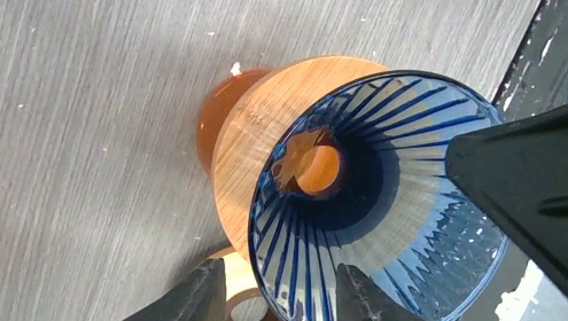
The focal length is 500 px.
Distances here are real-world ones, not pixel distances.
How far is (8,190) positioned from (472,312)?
374mm

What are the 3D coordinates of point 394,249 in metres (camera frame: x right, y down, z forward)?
(0.044, 0.036, 0.197)

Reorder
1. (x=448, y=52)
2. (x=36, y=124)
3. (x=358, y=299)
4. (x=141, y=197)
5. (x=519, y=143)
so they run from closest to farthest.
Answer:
(x=358, y=299) < (x=519, y=143) < (x=36, y=124) < (x=141, y=197) < (x=448, y=52)

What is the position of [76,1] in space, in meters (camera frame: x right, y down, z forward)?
(-0.120, -0.091, 0.295)

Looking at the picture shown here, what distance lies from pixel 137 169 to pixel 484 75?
0.262 meters

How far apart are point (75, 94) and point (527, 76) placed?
0.327 meters

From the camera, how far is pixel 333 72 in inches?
7.73

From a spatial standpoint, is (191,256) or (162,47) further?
(191,256)

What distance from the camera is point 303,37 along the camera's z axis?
33.6 centimetres

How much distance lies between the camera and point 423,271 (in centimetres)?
18.6

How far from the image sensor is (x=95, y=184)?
1.047ft

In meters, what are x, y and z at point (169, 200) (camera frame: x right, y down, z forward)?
(-0.077, 0.027, 0.334)

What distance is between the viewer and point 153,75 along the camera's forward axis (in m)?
0.315

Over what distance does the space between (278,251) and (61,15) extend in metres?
0.209

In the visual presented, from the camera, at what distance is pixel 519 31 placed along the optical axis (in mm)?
379

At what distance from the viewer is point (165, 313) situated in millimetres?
95

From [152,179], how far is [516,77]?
0.283 metres

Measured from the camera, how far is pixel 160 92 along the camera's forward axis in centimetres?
31.8

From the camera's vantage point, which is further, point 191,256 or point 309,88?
point 191,256

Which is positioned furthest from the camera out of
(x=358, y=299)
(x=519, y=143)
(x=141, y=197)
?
(x=141, y=197)

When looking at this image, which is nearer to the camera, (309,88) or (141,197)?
(309,88)

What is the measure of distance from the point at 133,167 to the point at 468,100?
225 millimetres

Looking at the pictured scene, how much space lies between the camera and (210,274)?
12.2cm
